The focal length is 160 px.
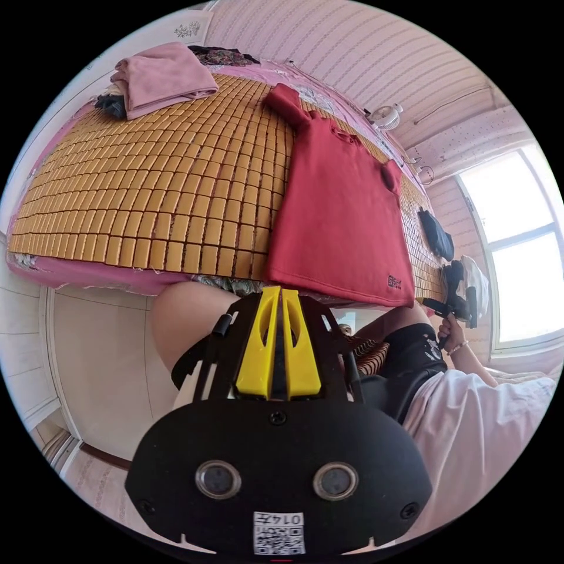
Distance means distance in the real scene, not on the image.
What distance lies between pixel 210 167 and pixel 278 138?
7.99 inches

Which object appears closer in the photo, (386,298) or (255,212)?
(255,212)

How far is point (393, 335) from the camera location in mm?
421

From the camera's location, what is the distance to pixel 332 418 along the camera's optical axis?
4.4 centimetres

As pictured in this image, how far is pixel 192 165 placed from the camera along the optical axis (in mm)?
206

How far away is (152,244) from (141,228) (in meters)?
0.032

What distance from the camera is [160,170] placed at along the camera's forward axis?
0.596 feet

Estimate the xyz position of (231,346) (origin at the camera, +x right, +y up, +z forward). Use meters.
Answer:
(-0.026, -0.029, 0.075)

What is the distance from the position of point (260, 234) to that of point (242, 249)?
0.124 ft

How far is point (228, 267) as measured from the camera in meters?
0.223

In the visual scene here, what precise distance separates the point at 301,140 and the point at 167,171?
1.043 ft

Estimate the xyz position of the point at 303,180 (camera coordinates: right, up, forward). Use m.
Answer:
(0.037, 0.211, 0.288)

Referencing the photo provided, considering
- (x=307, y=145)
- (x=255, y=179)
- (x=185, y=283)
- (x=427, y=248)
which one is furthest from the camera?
(x=427, y=248)

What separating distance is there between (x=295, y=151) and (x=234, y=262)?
29.7 centimetres

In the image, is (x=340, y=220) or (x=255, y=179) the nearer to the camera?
(x=255, y=179)

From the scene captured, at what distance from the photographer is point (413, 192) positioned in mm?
758

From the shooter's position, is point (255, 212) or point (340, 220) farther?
point (340, 220)

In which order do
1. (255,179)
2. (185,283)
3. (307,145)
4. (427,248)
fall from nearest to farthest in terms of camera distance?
(185,283) → (255,179) → (307,145) → (427,248)

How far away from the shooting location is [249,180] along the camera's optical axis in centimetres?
24.8

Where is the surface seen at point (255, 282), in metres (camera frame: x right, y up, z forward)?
(-0.046, 0.006, 0.252)

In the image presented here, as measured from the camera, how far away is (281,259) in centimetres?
23.3

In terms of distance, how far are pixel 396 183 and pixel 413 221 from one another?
209 mm

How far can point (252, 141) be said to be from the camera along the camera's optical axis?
26.4cm
